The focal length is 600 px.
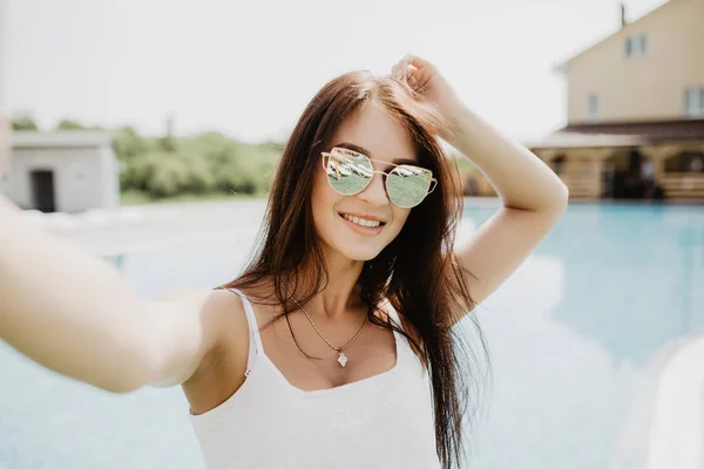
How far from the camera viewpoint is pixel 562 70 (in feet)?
83.6

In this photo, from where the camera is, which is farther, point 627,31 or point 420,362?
point 627,31

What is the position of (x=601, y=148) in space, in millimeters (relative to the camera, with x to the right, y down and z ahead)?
(8918, -3084, 21562)

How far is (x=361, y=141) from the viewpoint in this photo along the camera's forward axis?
4.60ft

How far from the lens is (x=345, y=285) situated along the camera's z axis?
1591mm

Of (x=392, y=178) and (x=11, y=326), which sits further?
(x=392, y=178)

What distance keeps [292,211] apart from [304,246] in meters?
0.10

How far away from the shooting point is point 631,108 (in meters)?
24.1

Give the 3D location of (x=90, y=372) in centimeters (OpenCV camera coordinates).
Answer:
(-28, 15, 65)

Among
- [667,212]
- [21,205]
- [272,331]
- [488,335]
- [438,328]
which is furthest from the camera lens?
[21,205]

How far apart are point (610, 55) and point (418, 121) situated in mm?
25929

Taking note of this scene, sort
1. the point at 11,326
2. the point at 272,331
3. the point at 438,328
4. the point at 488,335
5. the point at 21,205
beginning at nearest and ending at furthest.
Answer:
the point at 11,326 → the point at 272,331 → the point at 438,328 → the point at 488,335 → the point at 21,205

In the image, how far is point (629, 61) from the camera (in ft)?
78.3

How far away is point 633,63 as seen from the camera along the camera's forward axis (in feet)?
77.9

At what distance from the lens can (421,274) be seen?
5.37 ft

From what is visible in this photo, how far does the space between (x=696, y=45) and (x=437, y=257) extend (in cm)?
2538

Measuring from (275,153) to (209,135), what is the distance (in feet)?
126

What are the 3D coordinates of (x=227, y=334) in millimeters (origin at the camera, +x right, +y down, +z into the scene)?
(-253, 203, 1223)

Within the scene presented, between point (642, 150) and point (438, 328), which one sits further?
point (642, 150)

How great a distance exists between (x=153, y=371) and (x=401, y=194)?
2.48ft

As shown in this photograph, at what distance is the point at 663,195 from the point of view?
20.4m

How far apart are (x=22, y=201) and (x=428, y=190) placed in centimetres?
2312

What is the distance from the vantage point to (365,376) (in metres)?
1.38
